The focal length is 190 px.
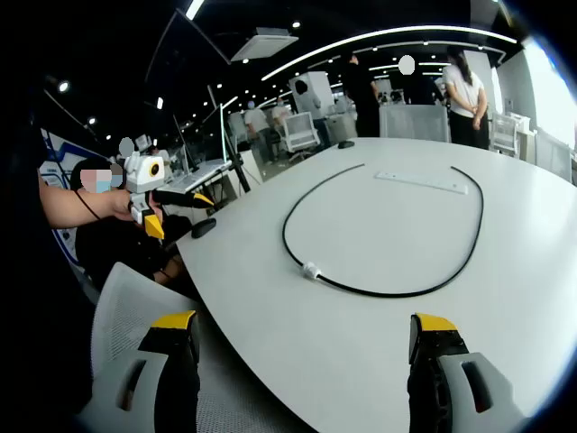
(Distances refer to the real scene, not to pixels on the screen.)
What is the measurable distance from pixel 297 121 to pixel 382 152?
7.156 ft

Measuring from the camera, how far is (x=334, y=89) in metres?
4.38

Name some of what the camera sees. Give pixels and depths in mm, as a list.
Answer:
- gland (308, 269): 310 mm

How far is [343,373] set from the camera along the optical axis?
16.7 cm

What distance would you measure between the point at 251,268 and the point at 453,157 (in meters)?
0.84

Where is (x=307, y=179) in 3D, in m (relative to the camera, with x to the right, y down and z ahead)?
(0.039, -0.164, 0.692)

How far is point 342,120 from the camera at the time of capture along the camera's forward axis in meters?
3.16

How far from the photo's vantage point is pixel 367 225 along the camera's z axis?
15.12 inches

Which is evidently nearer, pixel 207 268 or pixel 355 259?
pixel 355 259

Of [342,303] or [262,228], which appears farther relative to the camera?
[262,228]

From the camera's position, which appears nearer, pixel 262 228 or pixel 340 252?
pixel 340 252

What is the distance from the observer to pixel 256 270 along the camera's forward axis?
0.36 m

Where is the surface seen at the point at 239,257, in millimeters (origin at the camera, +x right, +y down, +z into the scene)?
(-131, 75, 414)

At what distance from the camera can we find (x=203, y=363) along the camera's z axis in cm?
21.7

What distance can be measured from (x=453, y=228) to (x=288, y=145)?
274.2 cm

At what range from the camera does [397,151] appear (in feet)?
2.44

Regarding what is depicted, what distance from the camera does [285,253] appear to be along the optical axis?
38.3 cm

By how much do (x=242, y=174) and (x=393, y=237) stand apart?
74.3cm
